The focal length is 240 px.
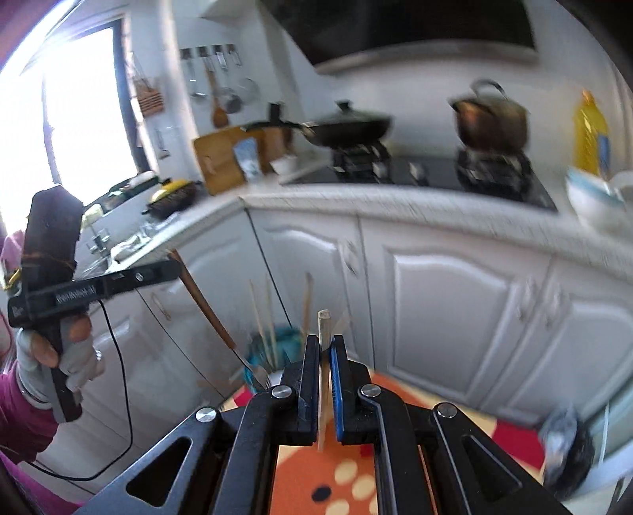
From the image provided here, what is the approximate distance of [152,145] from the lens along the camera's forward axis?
0.85 meters

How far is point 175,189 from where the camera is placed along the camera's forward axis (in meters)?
0.84

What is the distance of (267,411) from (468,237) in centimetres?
46.2

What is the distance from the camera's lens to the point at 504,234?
325mm

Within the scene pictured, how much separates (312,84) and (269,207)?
75.3cm

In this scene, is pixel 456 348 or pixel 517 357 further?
pixel 456 348

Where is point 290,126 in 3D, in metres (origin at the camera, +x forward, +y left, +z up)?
(0.605, 0.082, 0.448)

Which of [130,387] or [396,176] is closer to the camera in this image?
[396,176]

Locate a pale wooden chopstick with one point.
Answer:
[323, 323]

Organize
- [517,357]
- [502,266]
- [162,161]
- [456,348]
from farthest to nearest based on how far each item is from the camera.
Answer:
1. [162,161]
2. [456,348]
3. [517,357]
4. [502,266]

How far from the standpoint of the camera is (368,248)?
582 millimetres

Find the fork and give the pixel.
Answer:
(210,309)

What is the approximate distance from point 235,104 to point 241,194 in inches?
21.69

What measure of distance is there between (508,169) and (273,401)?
723 millimetres

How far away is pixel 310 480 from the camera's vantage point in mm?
282

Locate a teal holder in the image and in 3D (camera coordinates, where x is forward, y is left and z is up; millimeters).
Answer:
[281, 349], at (391, 62, -113)

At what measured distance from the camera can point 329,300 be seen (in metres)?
0.81

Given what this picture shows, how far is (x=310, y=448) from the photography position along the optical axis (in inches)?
13.03

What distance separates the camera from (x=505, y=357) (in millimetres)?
468

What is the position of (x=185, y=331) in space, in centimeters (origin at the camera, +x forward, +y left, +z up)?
(73.0, 45.4, -17.1)
